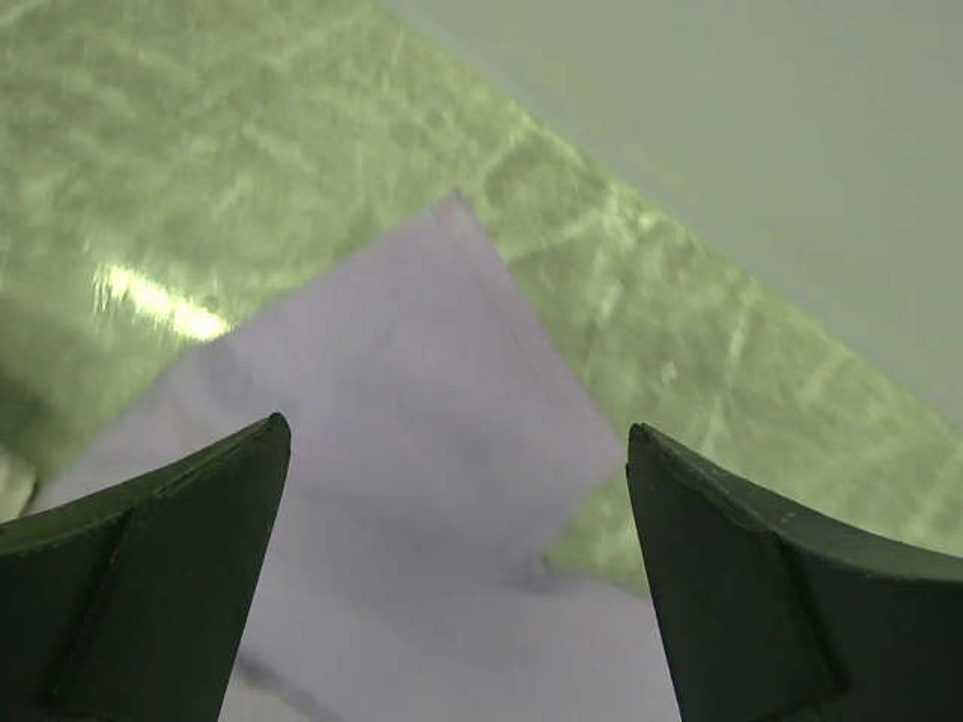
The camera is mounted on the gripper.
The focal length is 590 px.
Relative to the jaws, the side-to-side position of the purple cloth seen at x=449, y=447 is 12 millimetres to the left.
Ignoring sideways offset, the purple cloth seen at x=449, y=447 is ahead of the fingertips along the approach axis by 95 millimetres.
